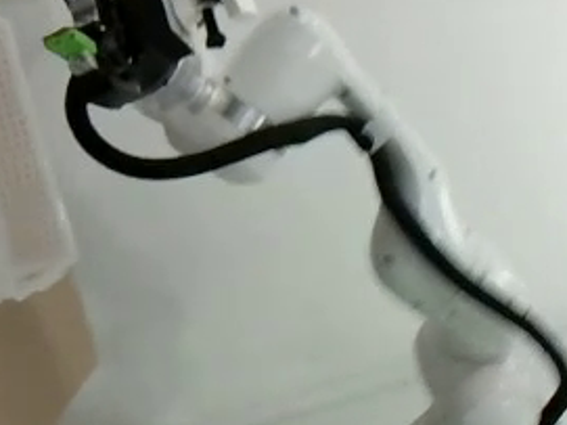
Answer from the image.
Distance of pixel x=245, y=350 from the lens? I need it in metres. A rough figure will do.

1.6 m from the camera.

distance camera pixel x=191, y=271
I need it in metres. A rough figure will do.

It's about 1.5 m away.

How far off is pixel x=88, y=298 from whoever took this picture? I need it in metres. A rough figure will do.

Close to 1.6 m.

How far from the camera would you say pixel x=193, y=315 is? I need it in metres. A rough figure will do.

Roughly 1.6 m from the viewpoint.

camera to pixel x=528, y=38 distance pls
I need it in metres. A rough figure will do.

Approximately 1.4 m.

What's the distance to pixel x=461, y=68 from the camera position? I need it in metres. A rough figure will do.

Close to 1.4 m.

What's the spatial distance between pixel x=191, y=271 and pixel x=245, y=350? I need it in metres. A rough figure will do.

Close to 0.2 m.

